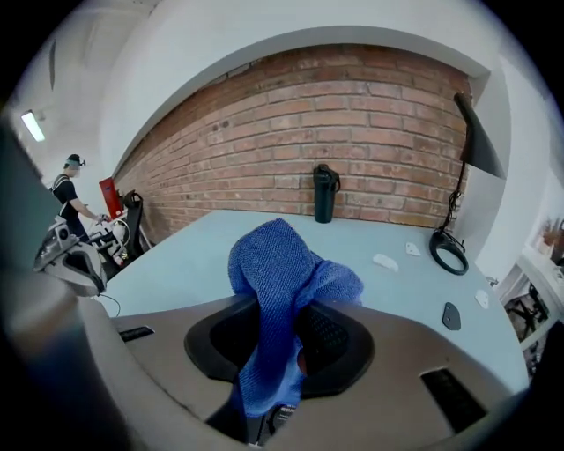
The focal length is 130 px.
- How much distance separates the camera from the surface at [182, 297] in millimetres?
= 251
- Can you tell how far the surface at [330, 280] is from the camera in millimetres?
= 94
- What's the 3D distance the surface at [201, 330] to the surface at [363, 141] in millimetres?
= 572
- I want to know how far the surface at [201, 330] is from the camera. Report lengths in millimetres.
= 43
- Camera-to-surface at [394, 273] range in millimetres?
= 257
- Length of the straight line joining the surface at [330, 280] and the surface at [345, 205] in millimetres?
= 482
